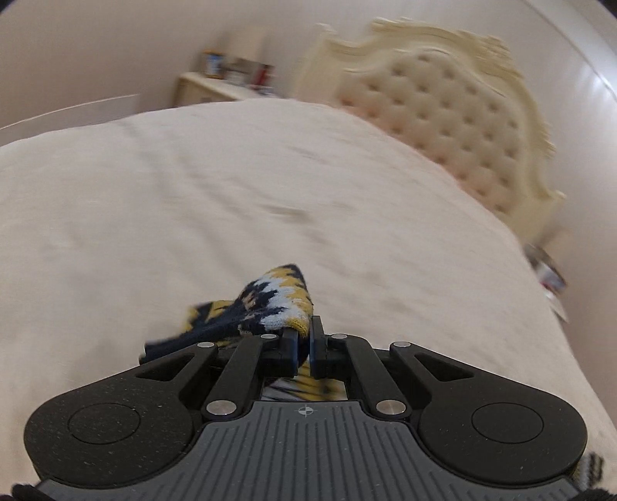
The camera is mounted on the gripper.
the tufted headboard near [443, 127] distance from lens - 1.23m
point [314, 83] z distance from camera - 1.27m
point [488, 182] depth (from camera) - 1.31m
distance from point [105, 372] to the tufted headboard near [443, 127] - 1.56m
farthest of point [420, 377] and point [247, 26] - point [247, 26]
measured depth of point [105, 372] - 0.22m
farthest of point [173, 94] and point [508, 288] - point [173, 94]
